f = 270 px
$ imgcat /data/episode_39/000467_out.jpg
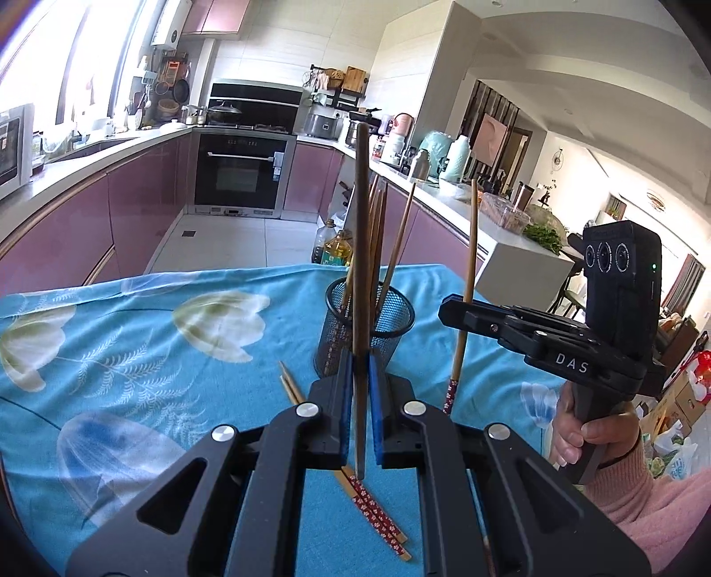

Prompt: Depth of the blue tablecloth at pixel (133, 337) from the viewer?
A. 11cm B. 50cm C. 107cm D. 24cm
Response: D

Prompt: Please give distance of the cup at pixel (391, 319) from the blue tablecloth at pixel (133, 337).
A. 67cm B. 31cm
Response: B

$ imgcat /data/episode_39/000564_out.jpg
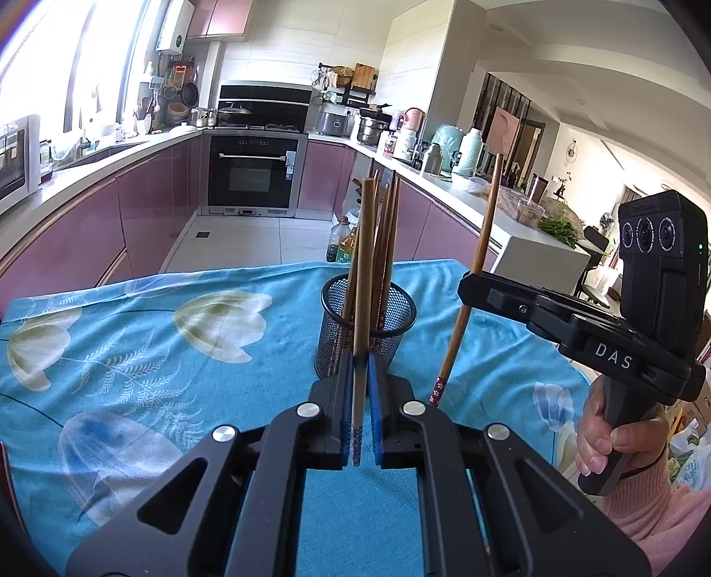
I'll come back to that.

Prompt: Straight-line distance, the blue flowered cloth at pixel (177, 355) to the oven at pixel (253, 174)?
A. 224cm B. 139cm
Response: A

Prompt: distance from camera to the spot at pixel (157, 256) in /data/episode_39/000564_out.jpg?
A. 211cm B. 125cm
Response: B

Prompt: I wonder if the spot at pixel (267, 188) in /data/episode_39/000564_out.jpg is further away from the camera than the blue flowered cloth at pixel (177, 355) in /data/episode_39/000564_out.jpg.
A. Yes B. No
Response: A

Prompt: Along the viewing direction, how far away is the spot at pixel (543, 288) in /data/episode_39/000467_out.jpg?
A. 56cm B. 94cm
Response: B

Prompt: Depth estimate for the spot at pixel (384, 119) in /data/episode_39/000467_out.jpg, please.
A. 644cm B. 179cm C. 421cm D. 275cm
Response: B

